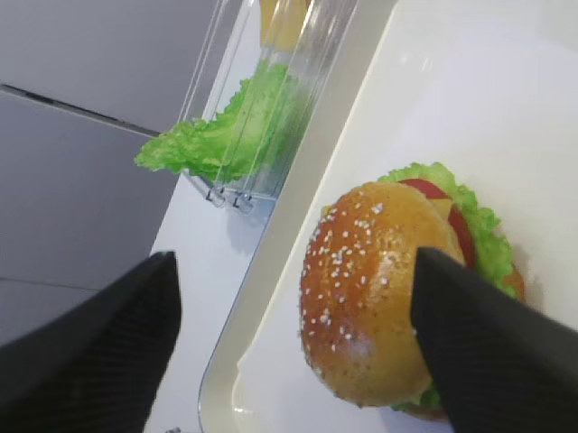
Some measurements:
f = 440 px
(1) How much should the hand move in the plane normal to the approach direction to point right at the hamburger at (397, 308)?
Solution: 3.6cm to the right / 2.1cm down.
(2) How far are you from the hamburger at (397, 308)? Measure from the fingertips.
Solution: 4.8cm.
